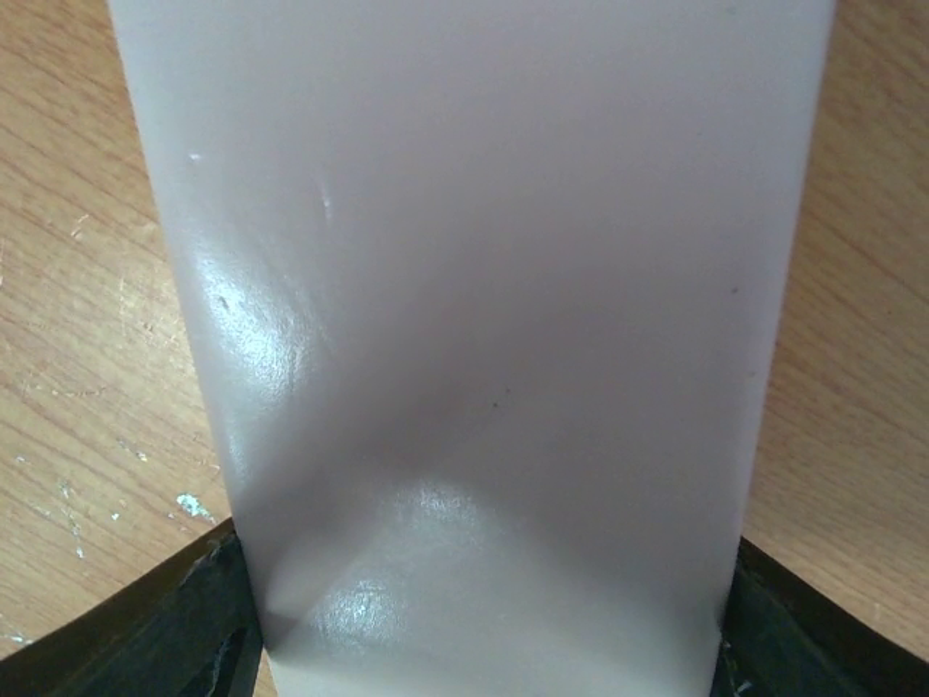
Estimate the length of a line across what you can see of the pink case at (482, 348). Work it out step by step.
True span ≈ 6.9 cm
Edges: (192, 348), (772, 348)
Span in the image = 772 − 192 = 580 px
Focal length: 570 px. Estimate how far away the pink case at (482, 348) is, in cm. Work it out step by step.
Distance from the camera = focal length × true span ÷ span in the image = 570 × 6.9 ÷ 580 = 6.8 cm
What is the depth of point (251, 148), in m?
0.061
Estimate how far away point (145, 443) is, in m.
0.116
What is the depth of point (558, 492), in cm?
7.1
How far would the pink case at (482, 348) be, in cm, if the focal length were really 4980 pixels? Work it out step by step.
Distance from the camera = focal length × true span ÷ span in the image = 4980 × 6.9 ÷ 580 = 59.2 cm
